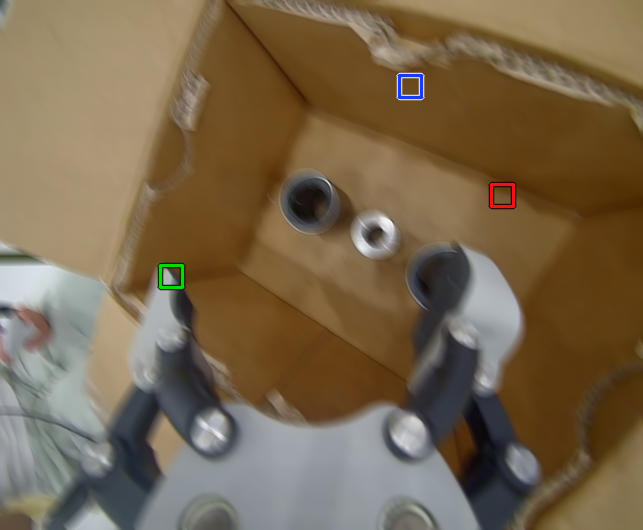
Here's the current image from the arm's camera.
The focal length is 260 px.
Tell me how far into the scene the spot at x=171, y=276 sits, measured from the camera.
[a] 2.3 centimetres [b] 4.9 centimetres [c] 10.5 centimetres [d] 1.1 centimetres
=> [c] 10.5 centimetres
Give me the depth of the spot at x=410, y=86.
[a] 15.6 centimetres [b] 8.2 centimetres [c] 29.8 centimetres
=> [a] 15.6 centimetres
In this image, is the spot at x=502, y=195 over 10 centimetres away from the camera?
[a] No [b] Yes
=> [b] Yes
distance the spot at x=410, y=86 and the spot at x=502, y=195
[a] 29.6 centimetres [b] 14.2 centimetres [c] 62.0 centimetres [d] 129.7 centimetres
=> [b] 14.2 centimetres
